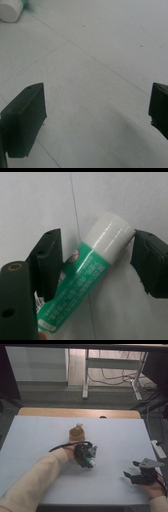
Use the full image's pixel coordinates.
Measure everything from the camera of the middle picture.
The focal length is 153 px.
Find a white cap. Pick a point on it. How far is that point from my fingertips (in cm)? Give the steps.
Where the fingertips would meet: pixel (94, 249), depth ≈ 10.8 cm
White cap: pixel (108, 237), depth ≈ 8.9 cm
Forward = object depth - fingertip depth = 8.9 - 10.8 = -1.9 cm
Right of the fingertips ≈ 0.8 cm
Down from the fingertips ≈ -0.6 cm
Distance = √(forward² + right² + down²) = √((-1.9)² + 0.8² + (-0.6)²) = 2.1 cm
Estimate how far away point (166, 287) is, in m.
0.073
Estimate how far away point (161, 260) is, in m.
0.068
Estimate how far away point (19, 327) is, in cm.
4.4
